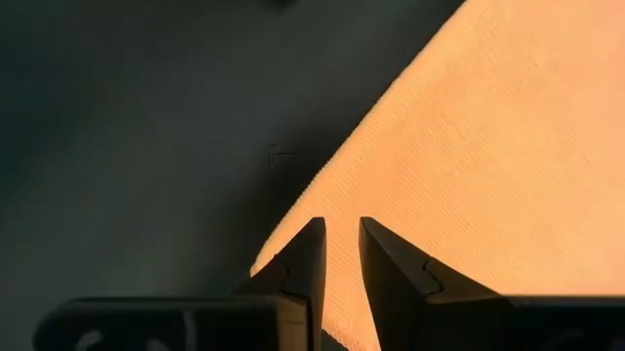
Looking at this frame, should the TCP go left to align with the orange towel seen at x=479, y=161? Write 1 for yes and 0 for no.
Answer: 0
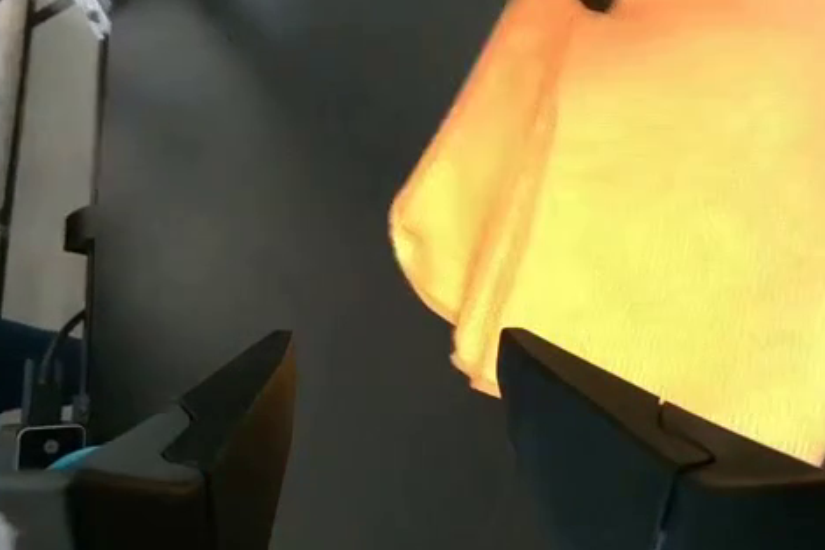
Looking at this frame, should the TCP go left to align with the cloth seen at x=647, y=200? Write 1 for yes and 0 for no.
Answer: 0
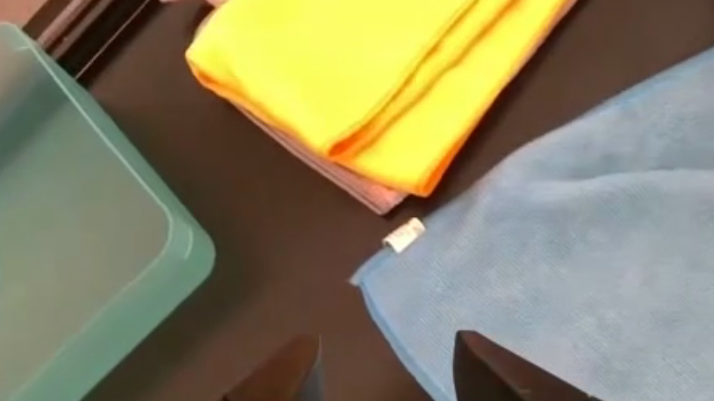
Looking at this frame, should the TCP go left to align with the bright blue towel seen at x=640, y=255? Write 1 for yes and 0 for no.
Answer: 0
